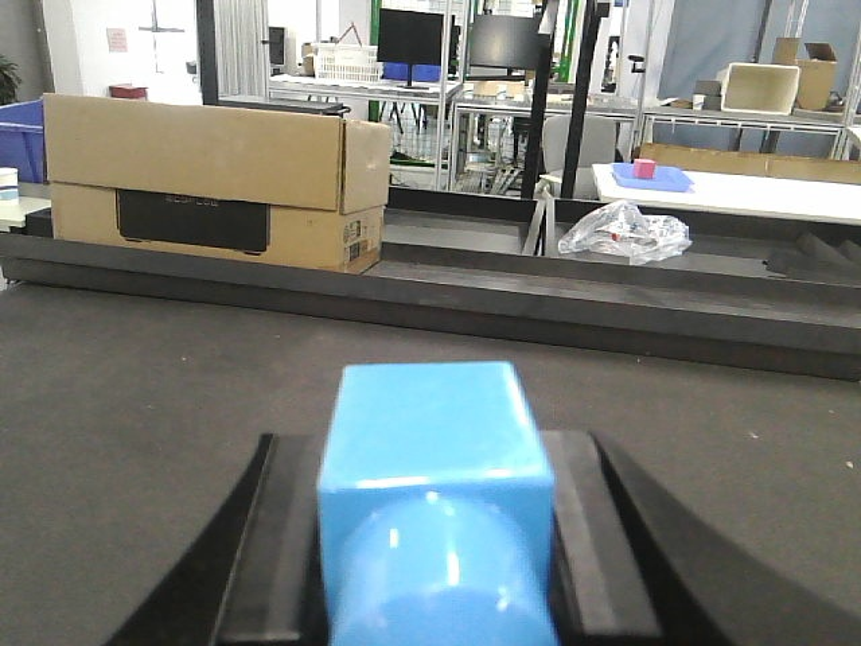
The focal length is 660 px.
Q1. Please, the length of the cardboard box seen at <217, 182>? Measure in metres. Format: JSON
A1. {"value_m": 0.502}

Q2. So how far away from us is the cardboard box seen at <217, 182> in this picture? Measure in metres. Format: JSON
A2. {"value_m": 0.956}

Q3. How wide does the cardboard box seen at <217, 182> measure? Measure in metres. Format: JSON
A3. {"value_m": 0.213}

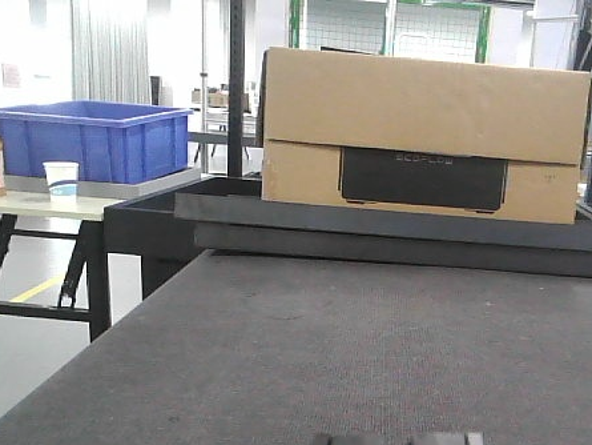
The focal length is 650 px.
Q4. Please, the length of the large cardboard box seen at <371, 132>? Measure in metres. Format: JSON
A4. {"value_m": 0.449}

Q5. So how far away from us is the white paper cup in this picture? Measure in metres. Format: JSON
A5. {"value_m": 1.355}

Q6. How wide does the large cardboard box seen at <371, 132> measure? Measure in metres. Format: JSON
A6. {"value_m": 0.206}

